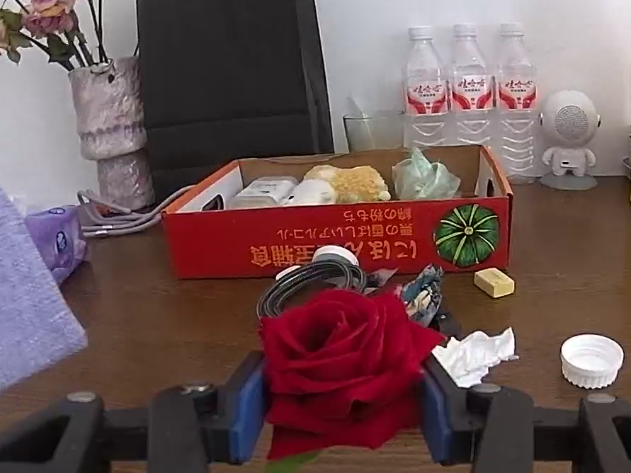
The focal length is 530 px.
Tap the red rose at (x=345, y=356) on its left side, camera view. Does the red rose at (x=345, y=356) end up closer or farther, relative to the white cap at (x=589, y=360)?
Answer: closer
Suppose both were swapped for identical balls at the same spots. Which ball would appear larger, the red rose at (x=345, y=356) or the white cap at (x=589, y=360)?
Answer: the red rose
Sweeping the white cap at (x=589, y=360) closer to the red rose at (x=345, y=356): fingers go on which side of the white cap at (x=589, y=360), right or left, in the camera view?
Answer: right
